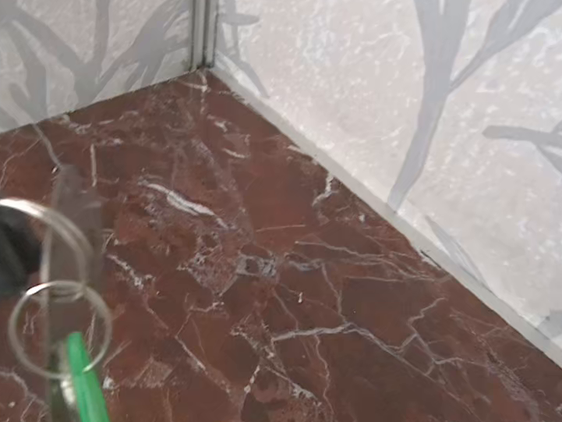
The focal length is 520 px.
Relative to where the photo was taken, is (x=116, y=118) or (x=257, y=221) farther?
(x=116, y=118)

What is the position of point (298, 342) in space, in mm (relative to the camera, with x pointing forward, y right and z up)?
(495, 12, -117)

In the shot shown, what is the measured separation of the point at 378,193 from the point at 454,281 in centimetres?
14.9

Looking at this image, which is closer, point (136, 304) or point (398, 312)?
point (136, 304)

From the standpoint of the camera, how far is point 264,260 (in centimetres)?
55.9

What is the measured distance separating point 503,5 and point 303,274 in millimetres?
293

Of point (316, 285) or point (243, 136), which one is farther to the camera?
point (243, 136)

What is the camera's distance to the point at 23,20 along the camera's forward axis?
2.116 ft

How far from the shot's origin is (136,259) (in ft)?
1.742

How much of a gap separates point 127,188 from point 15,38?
25.0cm

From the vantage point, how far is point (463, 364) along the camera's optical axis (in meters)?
0.512

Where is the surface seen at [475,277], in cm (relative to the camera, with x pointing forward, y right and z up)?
(61.5, 20.7, -7.1)

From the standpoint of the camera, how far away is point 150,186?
60.9 centimetres

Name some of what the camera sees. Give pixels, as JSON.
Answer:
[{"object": "small metal ring", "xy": [35, 224]}, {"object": "green key", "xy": [90, 409]}]

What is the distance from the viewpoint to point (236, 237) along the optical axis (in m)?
0.576

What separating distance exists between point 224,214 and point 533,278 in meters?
0.325

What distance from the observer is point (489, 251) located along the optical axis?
0.600 meters

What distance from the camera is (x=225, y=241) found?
1.873 feet
